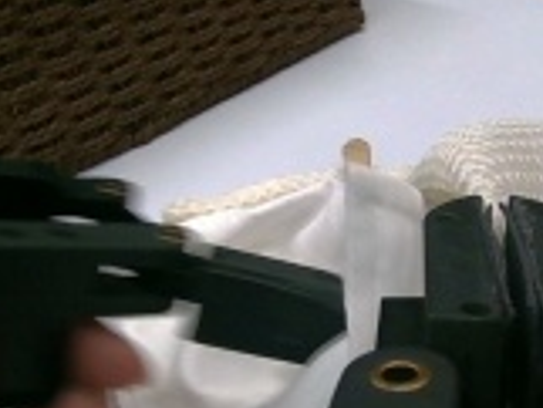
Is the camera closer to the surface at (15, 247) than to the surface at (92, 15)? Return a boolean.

True

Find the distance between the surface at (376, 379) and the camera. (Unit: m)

0.070 m.

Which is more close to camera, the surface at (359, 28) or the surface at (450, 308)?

The surface at (450, 308).

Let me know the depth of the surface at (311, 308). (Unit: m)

0.168 m.

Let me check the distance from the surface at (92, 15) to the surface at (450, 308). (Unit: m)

0.354 m.

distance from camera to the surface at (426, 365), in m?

0.071 m.

